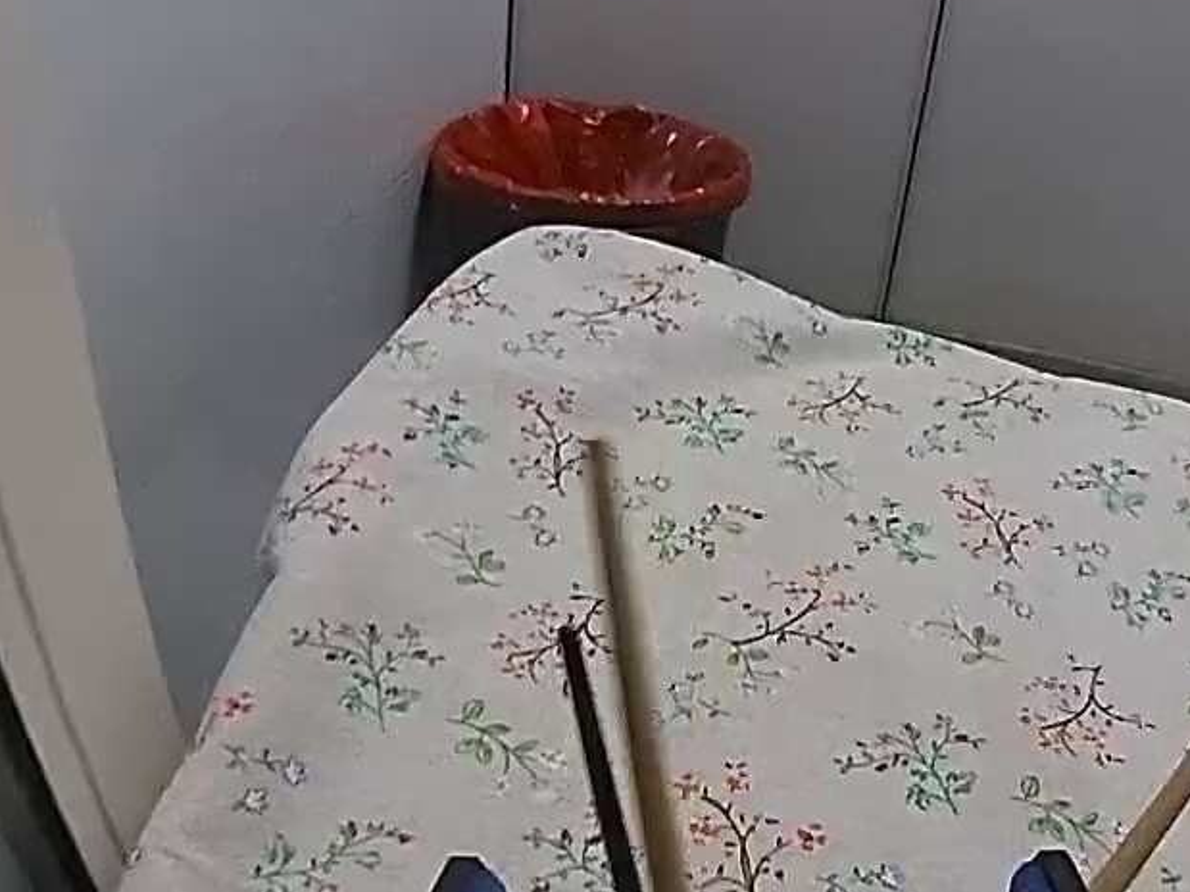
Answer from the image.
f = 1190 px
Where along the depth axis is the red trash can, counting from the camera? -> 92.8 centimeters
